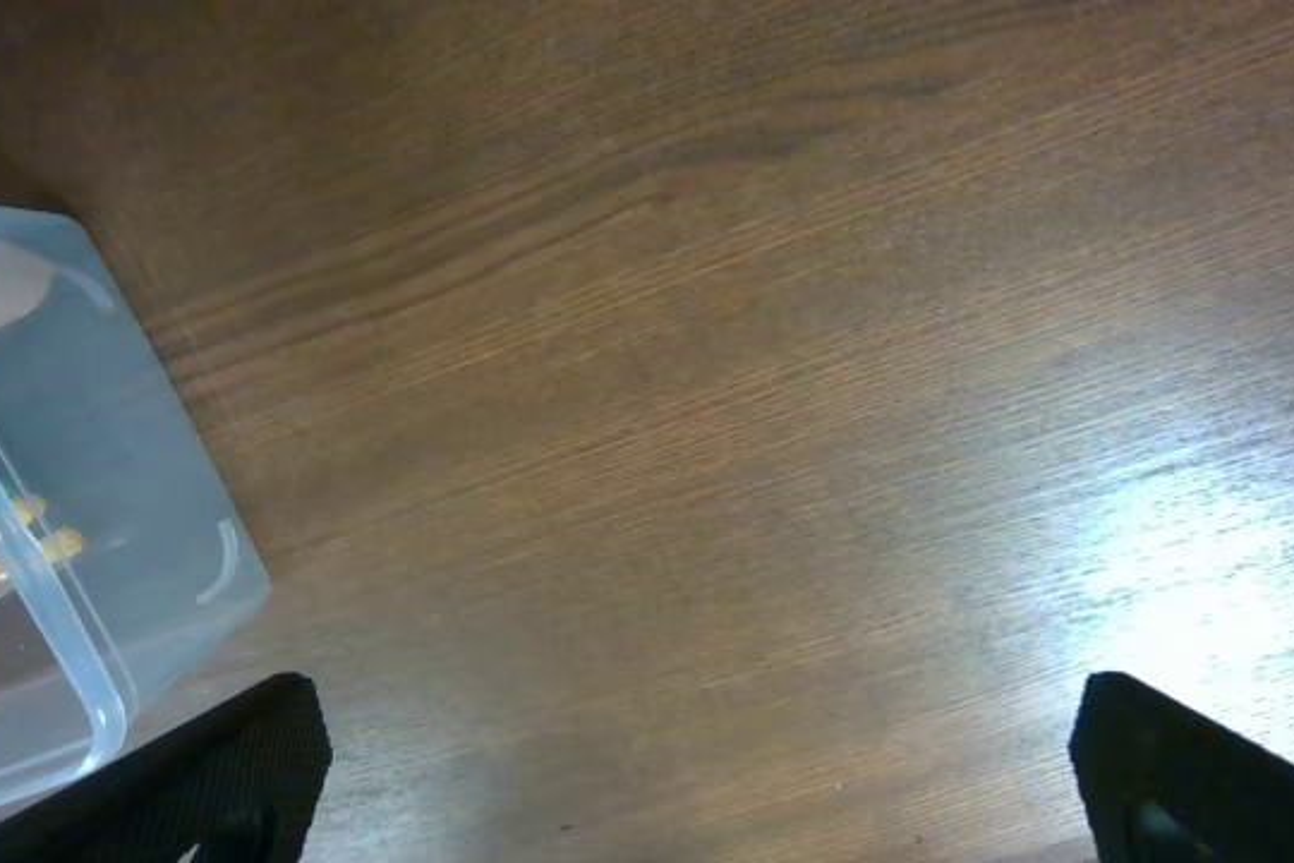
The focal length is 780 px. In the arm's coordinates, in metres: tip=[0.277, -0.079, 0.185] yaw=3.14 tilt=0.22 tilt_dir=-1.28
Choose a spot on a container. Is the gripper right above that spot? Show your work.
Container: pixel (111, 564)
Spot straight below the gripper: (726, 409)
Gap right in the image ≈ -0.190 m
Gap up in the image ≈ -0.038 m
Image right, in the arm's axes = (cos(yaw), sin(yaw)) = (cos(3.14), sin(3.14)) = (-1.000, 0.002)
Image up, in the arm's axes = (-sin(yaw), cos(yaw)) = (-0.002, -1.000)
Move = gap right * image right + gap up * image up = -0.190 * (-1.000, 0.002) + (-0.038) * (-0.002, -1.000) = (0.190, 0.038) m
Target = tip + move = (0.277, -0.079) + (0.190, 0.038) = (0.467, -0.041) m
Distance to move = sqrt(0.190^2 + 0.038^2) = 0.194 m
Lined up (within 0.02 m)? 0.194 >= 0.02, so no
